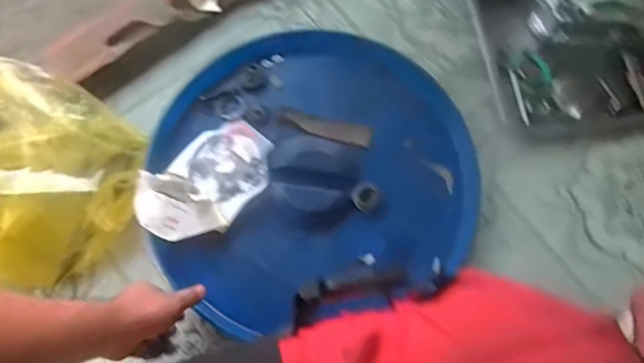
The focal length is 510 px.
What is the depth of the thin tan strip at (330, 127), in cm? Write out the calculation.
Edge pixels: (277, 116), (371, 138)
True size ~ 14.0 cm
Apparent size = sqrt((371 - 277)**2 + (138 - 116)**2) = 97 px
Depth = focal length * true size / apparent size = 510 * 14.0 / 97 = 73.6 cm
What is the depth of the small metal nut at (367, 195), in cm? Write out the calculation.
Edge pixels: (355, 186), (376, 206)
True size ~ 4.1 cm
Apparent size = sqrt((376 - 355)**2 + (206 - 186)**2) = 29 px
Depth = focal length * true size / apparent size = 510 * 4.1 / 29 = 72.1 cm
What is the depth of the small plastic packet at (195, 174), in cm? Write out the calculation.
Edge pixels: (140, 225), (271, 142)
True size ~ 21.2 cm
Apparent size = sqrt((271 - 140)**2 + (225 - 142)**2) = 155 px
Depth = focal length * true size / apparent size = 510 * 21.2 / 155 = 69.8 cm
